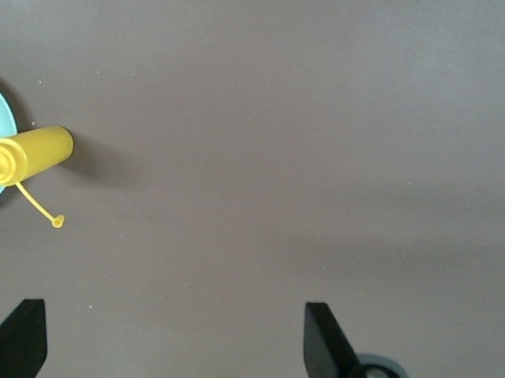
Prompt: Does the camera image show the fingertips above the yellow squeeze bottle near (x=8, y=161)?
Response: No.

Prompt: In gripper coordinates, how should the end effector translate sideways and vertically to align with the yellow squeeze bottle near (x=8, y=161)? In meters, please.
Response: Aligning the claw with the yellow squeeze bottle near (x=8, y=161) in the gripper's frame takes 0.168 m left and 0.023 m up.

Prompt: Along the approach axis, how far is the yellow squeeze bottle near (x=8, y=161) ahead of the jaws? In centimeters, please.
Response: About 24.1 cm, forward only.

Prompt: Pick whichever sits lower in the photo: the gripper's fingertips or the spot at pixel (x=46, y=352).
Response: The spot at pixel (x=46, y=352) is lower in the photo.

